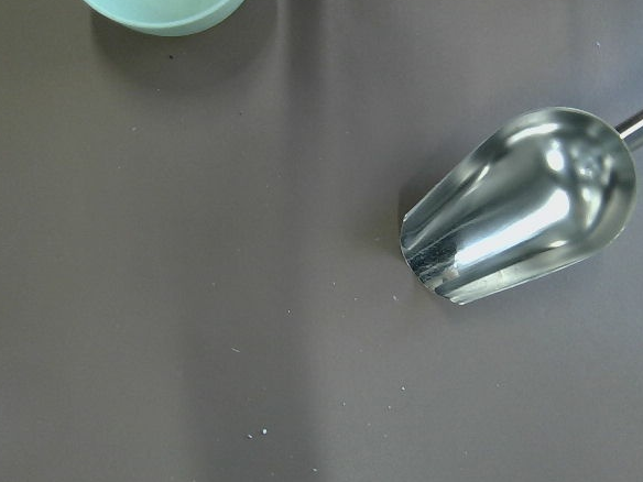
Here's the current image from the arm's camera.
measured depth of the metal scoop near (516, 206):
328 millimetres
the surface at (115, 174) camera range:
367 millimetres
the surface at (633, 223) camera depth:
348 millimetres
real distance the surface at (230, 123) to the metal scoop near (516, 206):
203 millimetres
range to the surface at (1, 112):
372 millimetres
